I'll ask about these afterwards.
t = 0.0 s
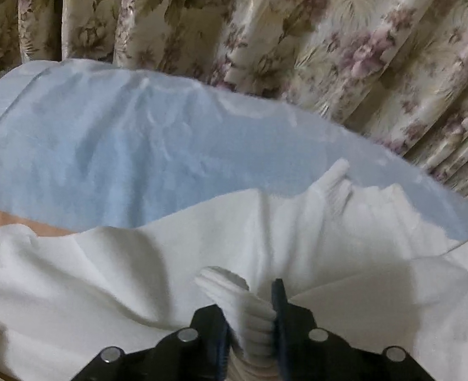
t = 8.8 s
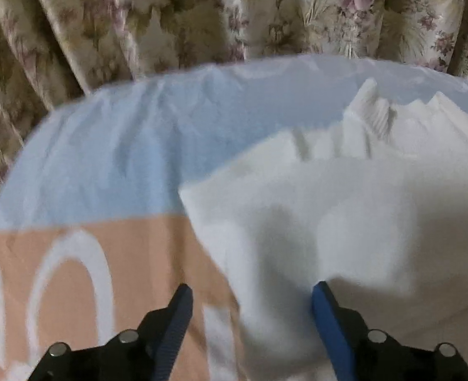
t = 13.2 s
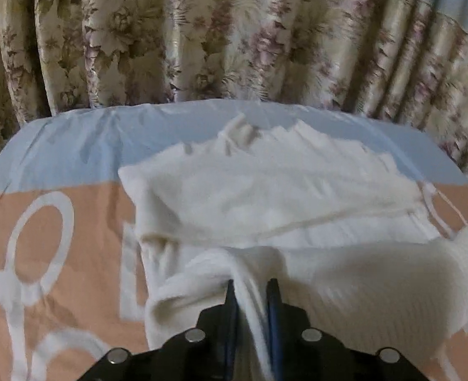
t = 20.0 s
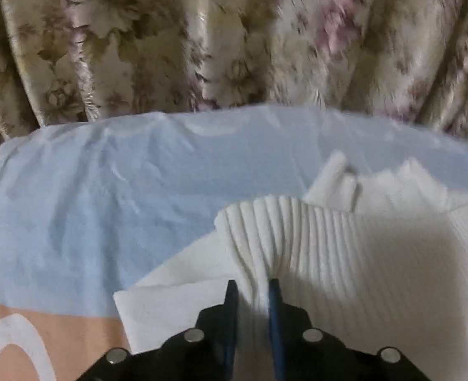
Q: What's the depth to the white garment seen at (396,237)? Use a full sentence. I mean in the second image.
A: As far as I can tell, the white garment seen at (396,237) is 124 mm from the camera.
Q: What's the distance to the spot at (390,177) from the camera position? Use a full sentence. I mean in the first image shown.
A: The spot at (390,177) is at a depth of 333 mm.
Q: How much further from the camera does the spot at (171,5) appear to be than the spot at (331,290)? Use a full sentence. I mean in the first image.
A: Along the optical axis, the spot at (171,5) is offset behind the spot at (331,290) by 190 mm.
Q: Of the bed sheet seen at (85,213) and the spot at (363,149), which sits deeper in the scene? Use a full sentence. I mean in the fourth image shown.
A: When the bed sheet seen at (85,213) and the spot at (363,149) are compared by camera distance, the farther is the spot at (363,149).
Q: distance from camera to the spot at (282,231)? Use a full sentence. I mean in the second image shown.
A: Looking through the camera, the spot at (282,231) is about 129 mm away.
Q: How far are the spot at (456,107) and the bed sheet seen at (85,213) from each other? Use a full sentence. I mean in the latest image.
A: As the crow flies, the spot at (456,107) to the bed sheet seen at (85,213) is 739 mm.
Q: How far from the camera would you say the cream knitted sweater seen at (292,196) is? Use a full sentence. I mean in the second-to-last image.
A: The cream knitted sweater seen at (292,196) has a depth from the camera of 288 mm.
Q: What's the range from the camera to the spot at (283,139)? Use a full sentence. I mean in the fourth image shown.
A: The depth of the spot at (283,139) is 265 mm.
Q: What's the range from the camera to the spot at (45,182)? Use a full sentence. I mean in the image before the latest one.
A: Relative to the camera, the spot at (45,182) sits at a depth of 293 mm.
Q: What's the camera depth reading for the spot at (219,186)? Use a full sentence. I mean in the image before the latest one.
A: Relative to the camera, the spot at (219,186) sits at a depth of 285 mm.
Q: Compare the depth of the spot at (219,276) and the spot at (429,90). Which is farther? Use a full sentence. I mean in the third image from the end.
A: Between the spot at (429,90) and the spot at (219,276), the one that lies farther from the camera is the spot at (429,90).
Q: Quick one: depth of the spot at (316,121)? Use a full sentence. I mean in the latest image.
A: Looking through the camera, the spot at (316,121) is about 294 mm away.
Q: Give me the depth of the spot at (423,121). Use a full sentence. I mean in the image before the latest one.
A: The spot at (423,121) has a depth from the camera of 755 mm.
